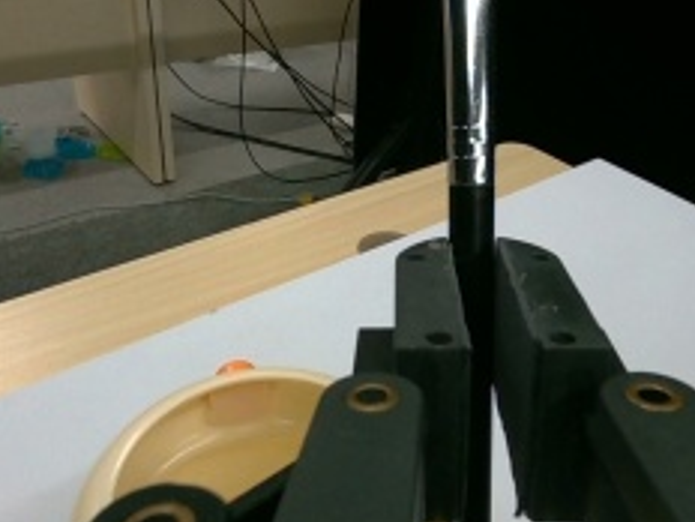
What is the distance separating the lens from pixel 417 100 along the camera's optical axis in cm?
145.5

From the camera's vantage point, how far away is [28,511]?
281 millimetres

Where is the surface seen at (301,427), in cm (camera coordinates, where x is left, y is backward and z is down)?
(1.6, -23.0, 5.8)

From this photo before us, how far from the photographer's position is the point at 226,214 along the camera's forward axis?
173.0cm

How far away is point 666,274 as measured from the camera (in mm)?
446

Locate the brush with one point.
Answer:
(468, 115)

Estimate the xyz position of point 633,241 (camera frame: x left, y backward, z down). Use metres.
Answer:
(-0.219, -0.477, -0.015)

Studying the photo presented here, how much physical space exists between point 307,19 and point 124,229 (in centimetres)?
72.0

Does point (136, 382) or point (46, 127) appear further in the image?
point (46, 127)

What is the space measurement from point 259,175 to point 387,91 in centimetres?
56.5

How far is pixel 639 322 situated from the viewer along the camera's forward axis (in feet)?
1.321

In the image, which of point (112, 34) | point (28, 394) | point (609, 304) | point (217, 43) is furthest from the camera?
point (217, 43)

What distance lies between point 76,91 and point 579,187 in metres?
1.929

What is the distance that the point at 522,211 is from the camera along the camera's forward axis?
0.504 m

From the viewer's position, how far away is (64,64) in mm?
1503

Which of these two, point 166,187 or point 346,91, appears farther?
point 346,91

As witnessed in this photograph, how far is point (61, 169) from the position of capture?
1858mm

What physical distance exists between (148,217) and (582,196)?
136.2 centimetres
